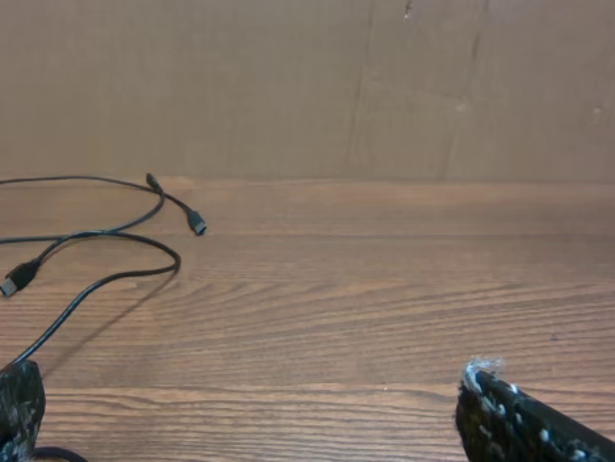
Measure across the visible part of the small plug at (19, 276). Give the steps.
Physical size ~ 4.3 cm
Endpoints: (2, 294), (35, 261)
Size in the image = sqrt((35 - 2)**2 + (294 - 261)**2) = 47 px
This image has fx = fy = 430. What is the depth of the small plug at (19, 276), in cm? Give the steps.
Distance from the camera = focal length * physical size / size in the image = 430 * 4.3 / 47 = 39.3 cm
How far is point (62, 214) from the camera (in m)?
0.506
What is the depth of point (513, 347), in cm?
33.8
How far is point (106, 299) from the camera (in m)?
0.373
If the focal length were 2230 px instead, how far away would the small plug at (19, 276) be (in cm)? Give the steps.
Distance from the camera = focal length * physical size / size in the image = 2230 * 4.3 / 47 = 204.0 cm
